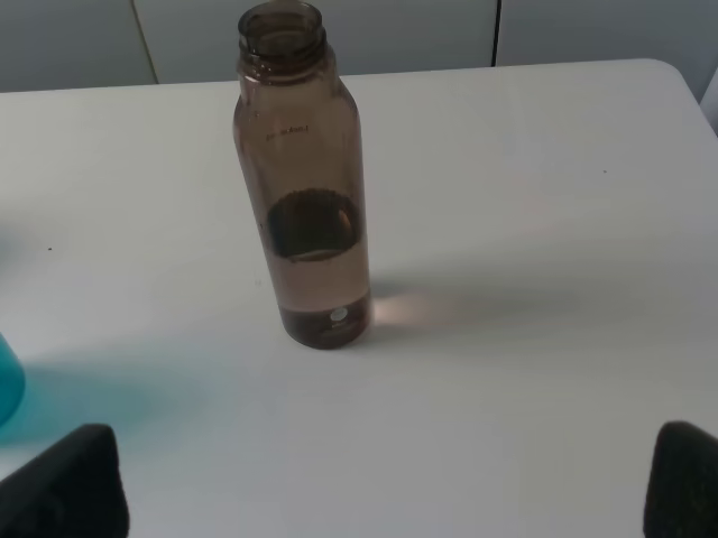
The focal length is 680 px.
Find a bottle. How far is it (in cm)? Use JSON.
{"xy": [297, 133], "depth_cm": 31.9}
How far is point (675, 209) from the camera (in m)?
0.520
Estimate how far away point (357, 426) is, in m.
0.413
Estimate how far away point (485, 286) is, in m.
0.479
